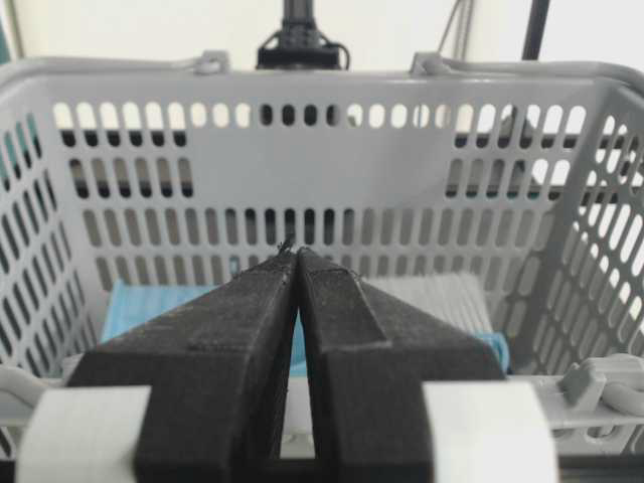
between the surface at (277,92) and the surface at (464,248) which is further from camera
the surface at (464,248)
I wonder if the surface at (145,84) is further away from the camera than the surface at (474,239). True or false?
false
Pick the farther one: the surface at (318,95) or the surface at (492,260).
the surface at (492,260)
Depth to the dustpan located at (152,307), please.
roughly 19.4 inches
